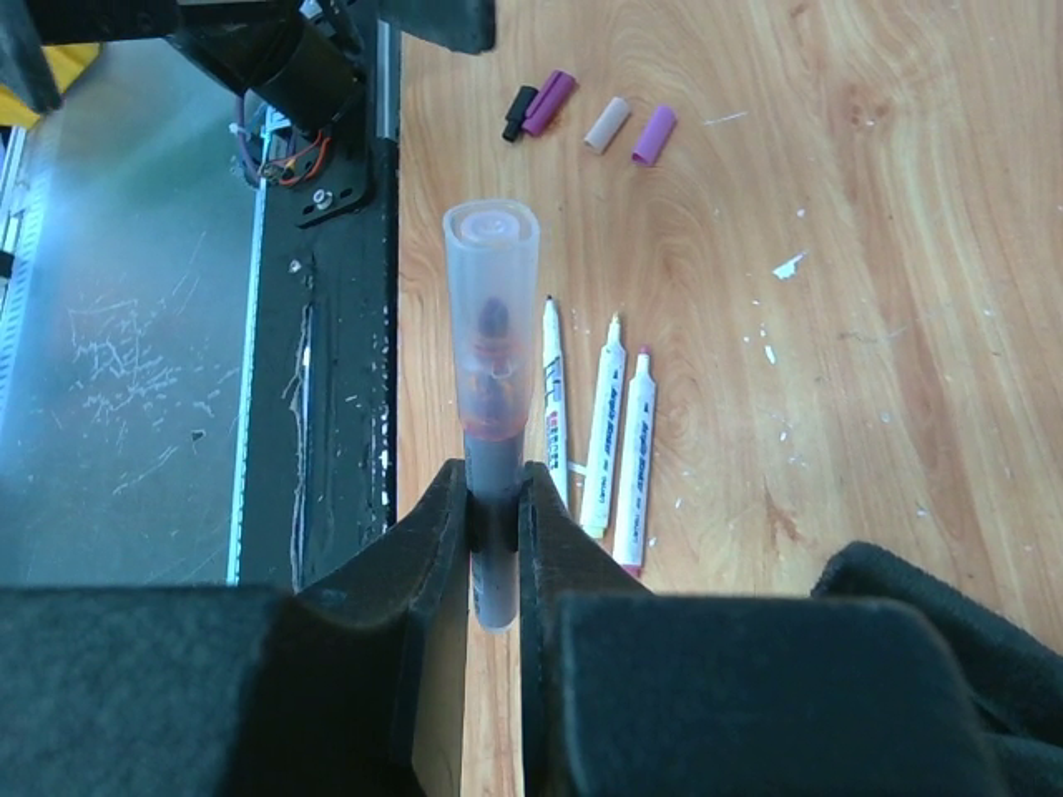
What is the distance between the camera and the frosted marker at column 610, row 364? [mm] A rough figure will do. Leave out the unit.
319
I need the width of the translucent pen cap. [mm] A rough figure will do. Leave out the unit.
12
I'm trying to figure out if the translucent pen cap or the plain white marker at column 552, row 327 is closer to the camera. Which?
translucent pen cap
